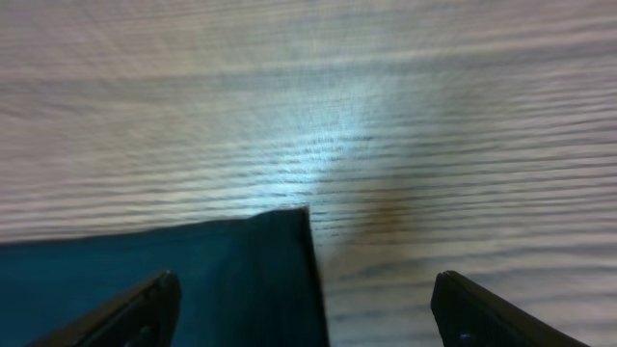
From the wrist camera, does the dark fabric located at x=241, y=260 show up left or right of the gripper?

Left

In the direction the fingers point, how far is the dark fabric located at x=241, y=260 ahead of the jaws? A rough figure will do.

About 4cm

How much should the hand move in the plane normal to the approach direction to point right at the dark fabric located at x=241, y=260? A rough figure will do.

3cm left; 3cm down

